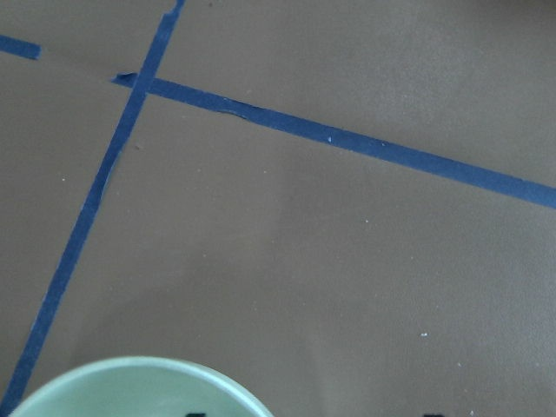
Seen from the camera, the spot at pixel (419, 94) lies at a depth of 21.5 cm.
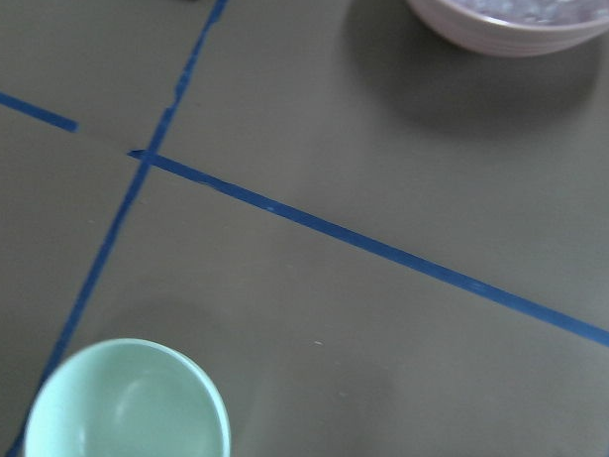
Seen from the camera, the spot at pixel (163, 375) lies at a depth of 33.0 cm.
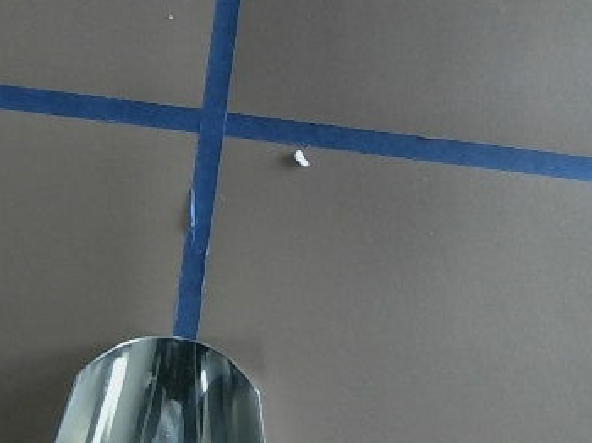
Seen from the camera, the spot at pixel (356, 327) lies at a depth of 32.8 cm.
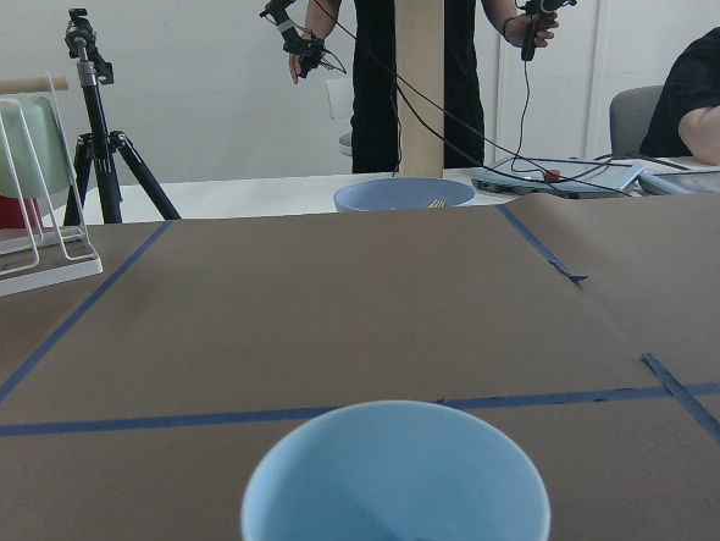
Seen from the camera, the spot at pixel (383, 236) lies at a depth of 60.0 cm.
